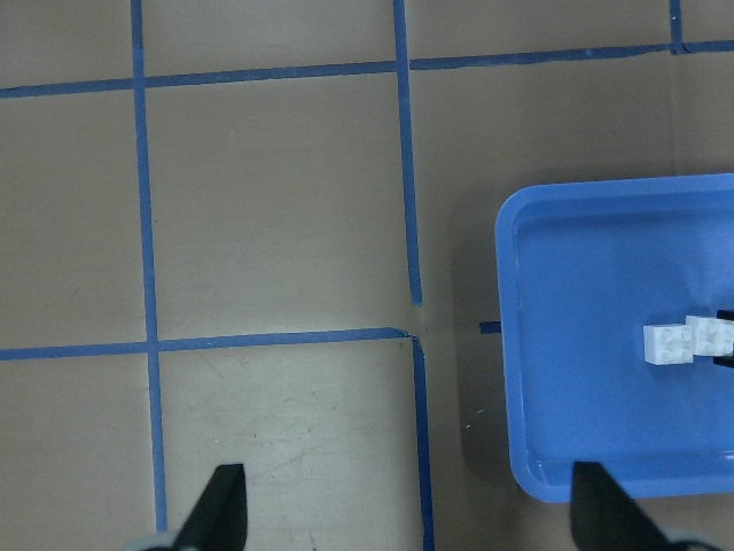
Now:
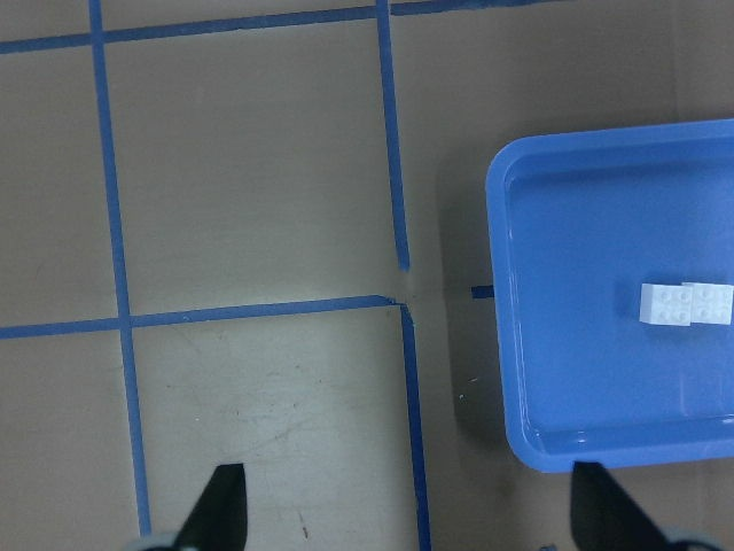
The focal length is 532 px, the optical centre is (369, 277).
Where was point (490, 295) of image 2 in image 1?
[497, 331]
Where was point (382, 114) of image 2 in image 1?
[399, 159]
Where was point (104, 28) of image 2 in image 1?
[146, 74]
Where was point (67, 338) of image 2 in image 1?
[97, 359]
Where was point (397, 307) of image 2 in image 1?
[409, 339]
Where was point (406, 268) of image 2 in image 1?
[418, 302]
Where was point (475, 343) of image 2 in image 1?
[482, 376]
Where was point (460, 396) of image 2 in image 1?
[467, 426]
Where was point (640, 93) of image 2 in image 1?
[640, 146]
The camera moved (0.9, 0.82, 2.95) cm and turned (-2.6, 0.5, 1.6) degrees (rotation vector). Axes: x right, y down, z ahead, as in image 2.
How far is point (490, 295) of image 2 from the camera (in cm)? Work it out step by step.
Same point in image 1: (497, 331)
Lens distortion: small
With the camera's turn undone = (497, 331) rotated by (2.6, -0.5, -1.6) degrees = (493, 303)
Shift in y = 303 - 295 = 8 px, too small to triangulate
Depth ≈ 45.0 cm
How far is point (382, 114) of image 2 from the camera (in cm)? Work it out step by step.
Same point in image 1: (399, 159)
Lens distortion: small
With the camera's turn undone = (399, 159) rotated by (2.6, -0.5, -1.6) degrees = (391, 133)
Shift in y = 133 - 114 = 19 px
Pixels from centre = 133 - 277 = -144 px
Depth = (focal length * move down - pixels from centre * move ahead) / shift = (532 * 0.82 - (-144) * 2.95) / 19 = (436.24 - (-424.8)) / 19 = 861.04 / 19 = 45.3 cm
